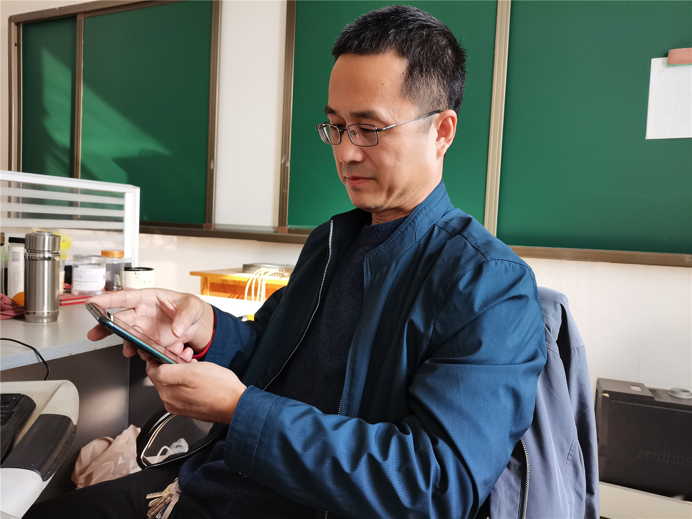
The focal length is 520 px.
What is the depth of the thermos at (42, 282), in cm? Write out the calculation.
Edges: (43, 231), (41, 323)
Real size across the view ≈ 21.3 cm
Size in pixels = √((43 - 41)² + (323 - 231)²) = 92 px
Depth = focal length × real size / size in pixels = 520 × 21.3 / 92 = 120.4 cm
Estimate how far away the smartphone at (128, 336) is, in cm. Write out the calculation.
Edges: (86, 306), (177, 362)
Real size across the view ≈ 12.9 cm
Size in pixels = √((177 - 86)² + (362 - 306)²) = 107 px
Depth = focal length × real size / size in pixels = 520 × 12.9 / 107 = 62.7 cm
